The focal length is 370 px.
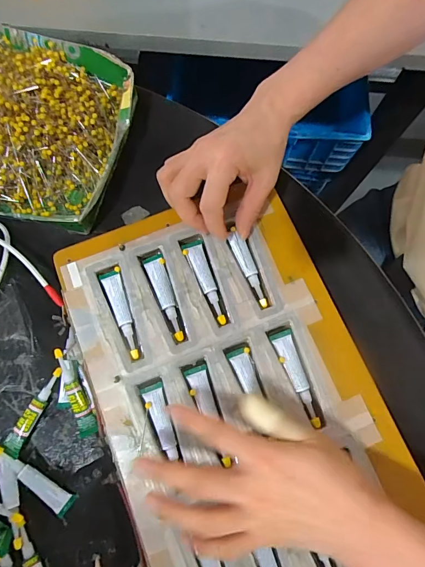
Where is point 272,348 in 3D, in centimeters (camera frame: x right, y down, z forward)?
(5.4, 5.9, 33.0)

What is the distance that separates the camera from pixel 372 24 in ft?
1.015

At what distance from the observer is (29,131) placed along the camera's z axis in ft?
1.242

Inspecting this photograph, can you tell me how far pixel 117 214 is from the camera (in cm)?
40.2

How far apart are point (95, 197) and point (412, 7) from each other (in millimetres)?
323

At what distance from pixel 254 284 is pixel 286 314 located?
0.132ft

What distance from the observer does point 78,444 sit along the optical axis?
0.344 metres

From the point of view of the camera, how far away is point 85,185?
1.326 ft

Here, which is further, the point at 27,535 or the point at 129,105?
the point at 129,105

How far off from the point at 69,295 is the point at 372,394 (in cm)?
28.8

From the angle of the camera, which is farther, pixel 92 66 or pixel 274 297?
pixel 92 66

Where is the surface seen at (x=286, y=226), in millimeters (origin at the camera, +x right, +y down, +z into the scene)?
(73, -56, 362)

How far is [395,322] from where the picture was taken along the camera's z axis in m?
0.387

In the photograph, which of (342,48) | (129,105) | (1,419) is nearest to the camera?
(342,48)

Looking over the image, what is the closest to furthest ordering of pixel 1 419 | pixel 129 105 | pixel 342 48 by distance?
pixel 342 48, pixel 1 419, pixel 129 105

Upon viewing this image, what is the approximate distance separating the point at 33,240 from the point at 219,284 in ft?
0.686

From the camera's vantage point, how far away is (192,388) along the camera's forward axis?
1.053 ft

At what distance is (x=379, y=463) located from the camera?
30.9 cm

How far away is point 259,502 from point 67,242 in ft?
0.995

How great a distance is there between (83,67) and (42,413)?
38.1cm

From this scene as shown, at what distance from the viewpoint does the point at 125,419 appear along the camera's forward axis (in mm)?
310

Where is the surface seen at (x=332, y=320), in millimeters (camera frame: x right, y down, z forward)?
(110, 34, 339)

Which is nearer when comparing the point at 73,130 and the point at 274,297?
the point at 274,297
